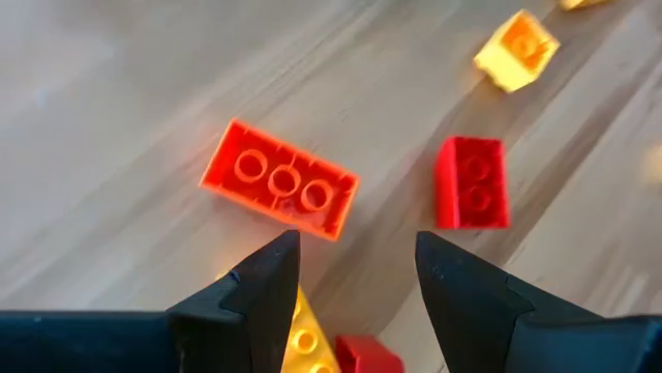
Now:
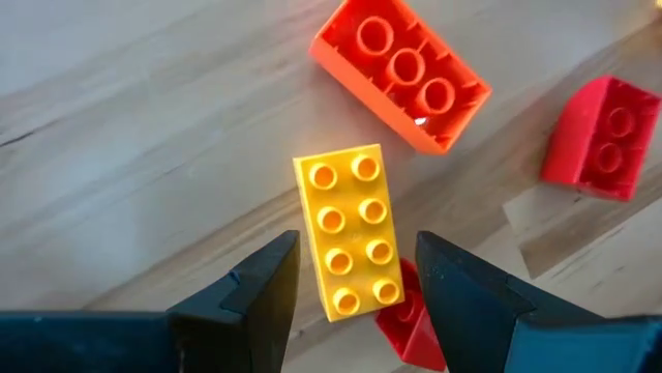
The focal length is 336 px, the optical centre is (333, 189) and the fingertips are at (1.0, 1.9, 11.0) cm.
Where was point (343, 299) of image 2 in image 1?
out of view
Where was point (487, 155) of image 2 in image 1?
[386, 222]
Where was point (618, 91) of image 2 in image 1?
[464, 145]
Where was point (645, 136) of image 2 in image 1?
[501, 172]
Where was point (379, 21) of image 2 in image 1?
[251, 153]
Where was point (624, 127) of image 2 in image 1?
[482, 171]
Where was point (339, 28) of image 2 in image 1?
[219, 169]
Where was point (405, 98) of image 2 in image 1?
[291, 205]
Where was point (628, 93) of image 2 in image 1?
[474, 144]
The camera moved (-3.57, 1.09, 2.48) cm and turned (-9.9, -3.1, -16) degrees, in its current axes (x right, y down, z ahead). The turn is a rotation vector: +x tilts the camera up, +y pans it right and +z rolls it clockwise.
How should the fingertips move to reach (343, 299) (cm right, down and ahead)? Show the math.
Match in image 1: out of view, so can't triangulate
Depth by eye ≈ 12.2 cm
Right of the camera = (x − centre x) × depth ÷ focal length = (343 − 333) × 12.2 ÷ 336 = 0.4 cm
Down from the camera = (y − centre y) × depth ÷ focal length = (299 − 189) × 12.2 ÷ 336 = 4.0 cm
From the fingertips = (right, down, depth) − fingertips = (0.4, 4.0, 12.2) − (1.0, 1.9, 11.0) = (-0.6, 2.1, 1.2) cm
Between the fingers? no
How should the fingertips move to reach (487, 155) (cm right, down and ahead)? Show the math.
Match in image 1: (386, 222)
Lens distortion: small
Without the rotation = (386, 222) rotated by (9.9, 3.1, 16) degrees = (401, 181)
Parallax in x = 401 − 487 = -86 px
Pixels from centre = 401 − 333 = 68 px
Depth = (focal length × move right − pixels from centre × move ahead) ÷ parallax = (336 × (-3.57) − 68 × 2.48) ÷ (-86) = (-1199.52 − 168.64) ÷ (-86) = -1368.16 ÷ (-86) = 15.9 cm
Right of the camera = (x − centre x) × depth ÷ focal length = (487 − 333) × 15.9 ÷ 336 = 7.3 cm
Down from the camera = (y − centre y) × depth ÷ focal length = (155 − 189) × 15.9 ÷ 336 = -1.6 cm
From the fingertips = (right, down, depth) − fingertips = (7.3, -1.6, 15.9) − (1.0, 1.9, 11.0) = (6.3, -3.5, 4.9) cm
Between the fingers? no
